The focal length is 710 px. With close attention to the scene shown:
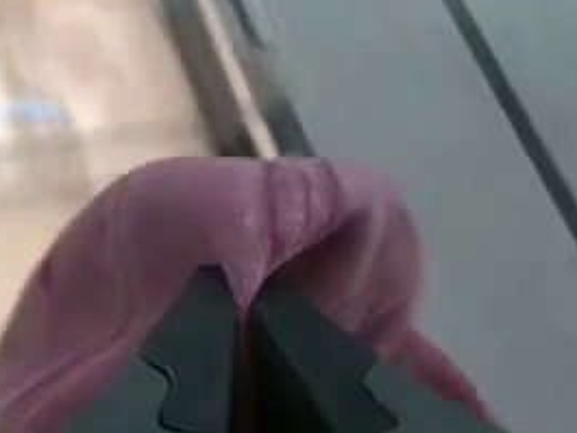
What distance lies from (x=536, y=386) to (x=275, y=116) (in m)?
1.372

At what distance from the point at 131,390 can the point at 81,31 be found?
0.454 m

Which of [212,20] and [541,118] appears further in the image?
[541,118]

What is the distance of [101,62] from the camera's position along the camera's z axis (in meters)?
0.473

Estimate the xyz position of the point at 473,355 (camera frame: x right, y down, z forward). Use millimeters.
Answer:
(388, 299, 1646)

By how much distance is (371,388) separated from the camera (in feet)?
0.231

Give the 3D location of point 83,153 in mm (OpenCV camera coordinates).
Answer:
(-133, -41, 440)

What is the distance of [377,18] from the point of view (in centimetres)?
196.5

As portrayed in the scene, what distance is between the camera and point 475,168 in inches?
74.33

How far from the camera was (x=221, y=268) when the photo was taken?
0.103m

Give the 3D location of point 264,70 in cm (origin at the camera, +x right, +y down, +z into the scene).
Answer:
(-1.9, -10.7, 51.5)

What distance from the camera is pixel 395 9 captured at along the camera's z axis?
200.9 cm

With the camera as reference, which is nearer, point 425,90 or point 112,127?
point 112,127

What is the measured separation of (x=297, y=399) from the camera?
0.243 ft

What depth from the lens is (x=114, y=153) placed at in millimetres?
450

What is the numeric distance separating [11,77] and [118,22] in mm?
95

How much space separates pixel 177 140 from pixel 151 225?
1.235ft

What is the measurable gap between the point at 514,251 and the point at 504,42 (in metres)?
0.680

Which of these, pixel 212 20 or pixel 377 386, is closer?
pixel 377 386

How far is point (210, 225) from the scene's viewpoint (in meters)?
0.105

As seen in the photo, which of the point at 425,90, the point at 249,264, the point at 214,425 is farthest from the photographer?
the point at 425,90

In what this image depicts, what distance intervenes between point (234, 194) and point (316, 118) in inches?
64.40

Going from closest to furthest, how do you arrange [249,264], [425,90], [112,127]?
[249,264], [112,127], [425,90]
